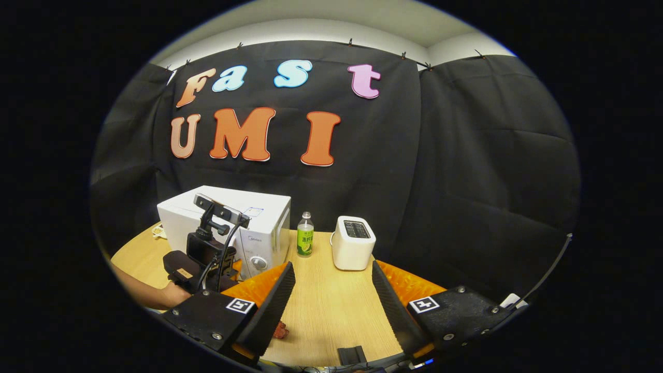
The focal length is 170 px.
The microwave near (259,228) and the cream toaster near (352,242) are 28.7 centimetres apart.
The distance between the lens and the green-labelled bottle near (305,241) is 56.9 centimetres.
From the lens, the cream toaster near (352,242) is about 49.0 centimetres away.
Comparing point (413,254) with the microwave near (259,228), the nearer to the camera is the microwave near (259,228).
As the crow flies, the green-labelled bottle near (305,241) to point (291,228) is 30.3 centimetres.
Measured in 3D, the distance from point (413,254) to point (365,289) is 51.2 centimetres.
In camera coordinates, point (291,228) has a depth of 84.7 centimetres.
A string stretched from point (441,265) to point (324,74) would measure 126.1 centimetres.
